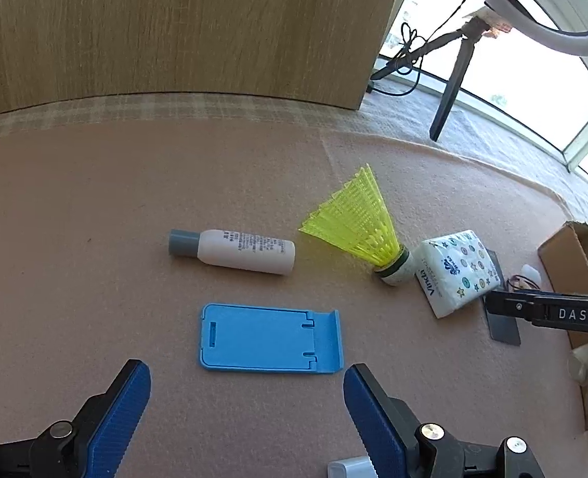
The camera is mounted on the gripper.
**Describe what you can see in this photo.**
Two gripper fingers with blue pads reach in from the bottom edge toward several small items, including a flat blue phone stand, a white bottle with a grey cap, a yellow shuttlecock and a white packet with a colourful print. A dark object and part of a cardboard box are on the right. Behind them are a wood-grain panel, the leg of a black stand and a bright window.

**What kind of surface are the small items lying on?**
They are lying on a plain brownish-pink surface that looks like cloth.

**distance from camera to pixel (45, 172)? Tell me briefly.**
Approximately 7.2 inches.

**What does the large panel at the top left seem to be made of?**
It seems to be made of wood or a wood-look material.

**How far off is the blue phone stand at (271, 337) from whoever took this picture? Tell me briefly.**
Somewhere near 6.5 inches.

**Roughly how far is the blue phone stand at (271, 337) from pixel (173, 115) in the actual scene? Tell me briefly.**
About 8.2 inches.

